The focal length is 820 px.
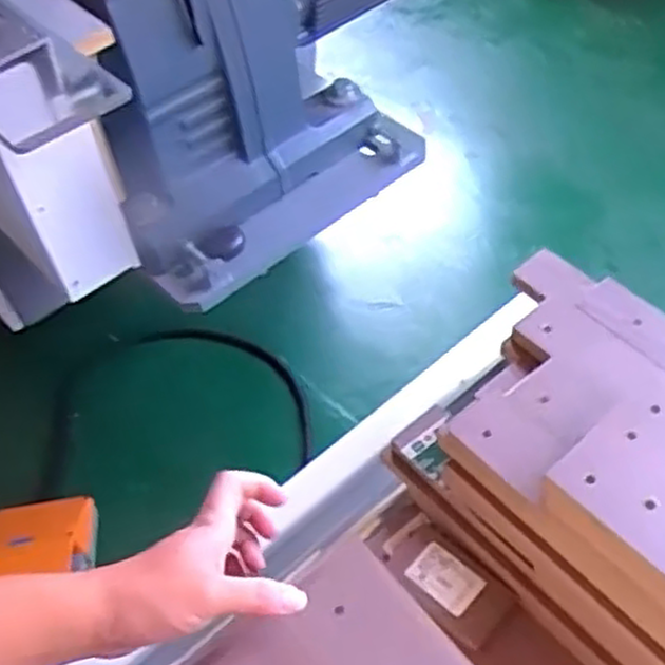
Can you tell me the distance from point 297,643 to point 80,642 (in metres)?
0.128

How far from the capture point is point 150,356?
1.821m

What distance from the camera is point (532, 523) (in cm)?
61.5

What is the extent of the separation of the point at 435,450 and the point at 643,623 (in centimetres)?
24.3

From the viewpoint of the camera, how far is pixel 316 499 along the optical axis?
859 millimetres

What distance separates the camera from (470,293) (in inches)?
70.08

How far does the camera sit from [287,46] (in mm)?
1225

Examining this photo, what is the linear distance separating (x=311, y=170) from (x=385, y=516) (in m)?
0.613

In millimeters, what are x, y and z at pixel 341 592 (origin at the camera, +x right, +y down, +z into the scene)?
(6, 167, 522)

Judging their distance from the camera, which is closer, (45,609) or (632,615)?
(45,609)

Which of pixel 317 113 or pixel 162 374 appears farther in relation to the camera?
pixel 162 374

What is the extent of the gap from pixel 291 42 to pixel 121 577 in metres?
0.934

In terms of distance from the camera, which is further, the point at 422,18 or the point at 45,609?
the point at 422,18

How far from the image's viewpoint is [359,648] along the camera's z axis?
19.87 inches

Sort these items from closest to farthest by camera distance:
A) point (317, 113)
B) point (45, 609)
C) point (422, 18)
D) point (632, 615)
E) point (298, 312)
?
point (45, 609)
point (632, 615)
point (317, 113)
point (298, 312)
point (422, 18)

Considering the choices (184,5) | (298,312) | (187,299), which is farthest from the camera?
(298,312)

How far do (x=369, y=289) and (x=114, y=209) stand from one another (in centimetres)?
86.7

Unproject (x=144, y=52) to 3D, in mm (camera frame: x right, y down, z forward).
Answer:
(-230, -343, 1019)

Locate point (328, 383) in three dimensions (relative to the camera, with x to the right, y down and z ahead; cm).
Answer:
(-0.7, 10.5, 167.1)

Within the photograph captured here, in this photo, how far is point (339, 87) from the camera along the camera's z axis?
1286 millimetres

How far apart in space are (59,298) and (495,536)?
1093 mm

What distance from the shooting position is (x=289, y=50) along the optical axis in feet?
4.035

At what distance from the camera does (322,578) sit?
0.524 m
